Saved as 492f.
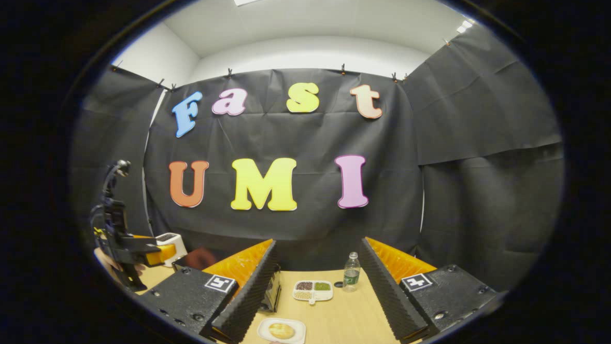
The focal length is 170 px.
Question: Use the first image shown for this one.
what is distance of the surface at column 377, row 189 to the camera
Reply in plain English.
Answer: 0.863m or so.

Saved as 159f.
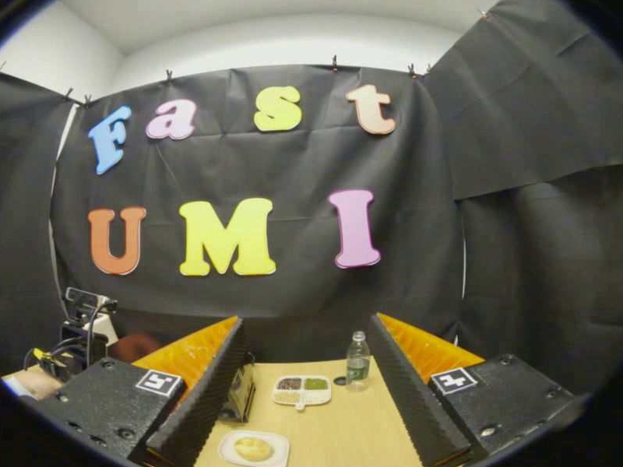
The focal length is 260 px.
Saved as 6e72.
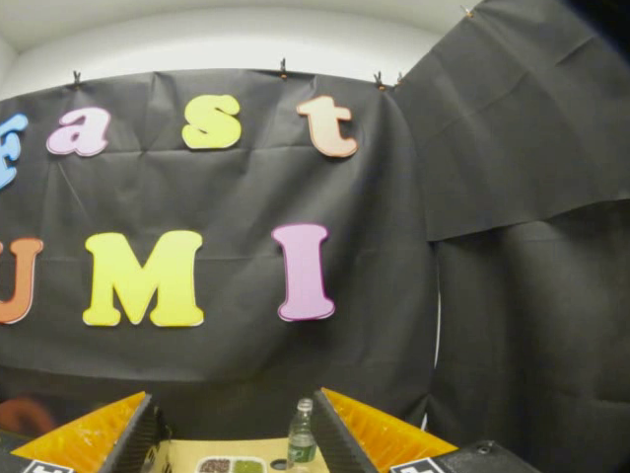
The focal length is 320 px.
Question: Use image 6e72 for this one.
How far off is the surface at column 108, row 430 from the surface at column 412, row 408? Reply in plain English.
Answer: Roughly 1.054m.

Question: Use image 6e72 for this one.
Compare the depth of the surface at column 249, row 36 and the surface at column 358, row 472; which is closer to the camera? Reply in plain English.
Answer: The surface at column 358, row 472.

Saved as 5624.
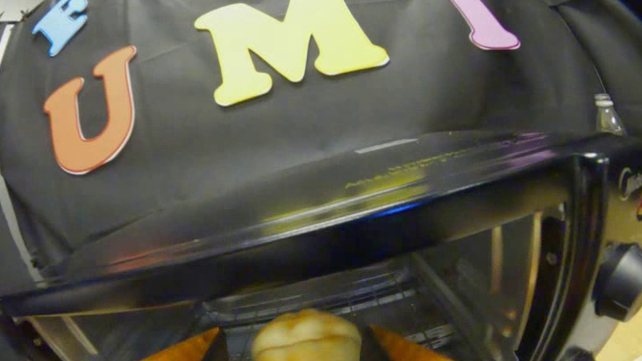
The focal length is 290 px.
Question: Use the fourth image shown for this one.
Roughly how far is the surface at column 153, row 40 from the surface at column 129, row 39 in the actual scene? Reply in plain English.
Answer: About 0.079m apart.

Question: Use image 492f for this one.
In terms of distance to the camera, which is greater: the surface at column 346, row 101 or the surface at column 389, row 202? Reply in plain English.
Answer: It's the surface at column 346, row 101.

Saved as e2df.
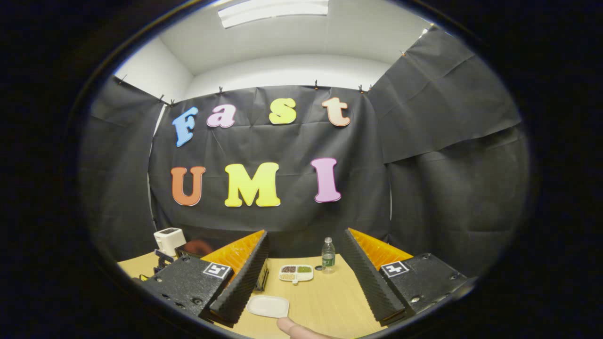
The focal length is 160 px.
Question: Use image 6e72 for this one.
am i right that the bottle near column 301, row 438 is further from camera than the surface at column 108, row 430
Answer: Yes

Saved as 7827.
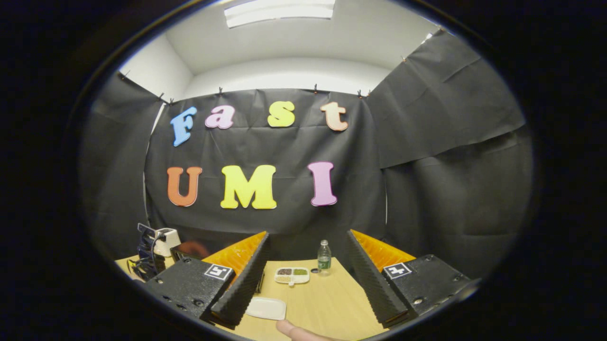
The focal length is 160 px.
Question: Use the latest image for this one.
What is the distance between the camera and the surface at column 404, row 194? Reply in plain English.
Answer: 0.764m.

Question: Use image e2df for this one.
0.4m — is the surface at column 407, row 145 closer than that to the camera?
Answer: No

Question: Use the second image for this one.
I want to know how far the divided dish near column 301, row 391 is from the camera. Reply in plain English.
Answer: The depth is 0.572m.

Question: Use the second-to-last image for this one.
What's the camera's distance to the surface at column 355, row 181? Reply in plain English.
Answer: Estimated at 0.972m.

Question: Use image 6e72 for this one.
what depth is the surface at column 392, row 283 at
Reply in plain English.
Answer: I'd say 0.985m.

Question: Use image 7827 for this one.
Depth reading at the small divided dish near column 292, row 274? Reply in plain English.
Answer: Approximately 0.569m.

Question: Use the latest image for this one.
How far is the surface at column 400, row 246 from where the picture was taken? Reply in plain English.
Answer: Depth: 0.702m.

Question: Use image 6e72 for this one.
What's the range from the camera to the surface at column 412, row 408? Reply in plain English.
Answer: Around 0.880m.

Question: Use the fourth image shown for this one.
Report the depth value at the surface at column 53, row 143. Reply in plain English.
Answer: Its depth is about 0.491m.

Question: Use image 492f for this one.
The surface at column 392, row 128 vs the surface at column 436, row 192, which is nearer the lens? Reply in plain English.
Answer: Should be the surface at column 436, row 192.

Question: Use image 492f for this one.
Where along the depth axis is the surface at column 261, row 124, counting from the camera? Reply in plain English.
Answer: Around 0.925m.

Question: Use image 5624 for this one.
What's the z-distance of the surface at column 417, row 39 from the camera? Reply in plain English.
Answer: About 0.517m.

